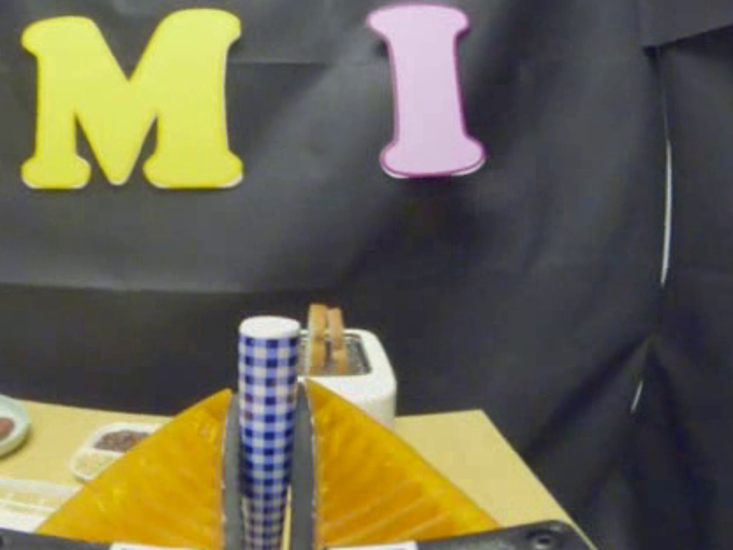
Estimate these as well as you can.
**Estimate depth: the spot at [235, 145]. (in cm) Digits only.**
76.0

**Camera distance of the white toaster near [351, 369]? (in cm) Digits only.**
56.7

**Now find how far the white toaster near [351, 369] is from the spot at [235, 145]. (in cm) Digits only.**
40.7

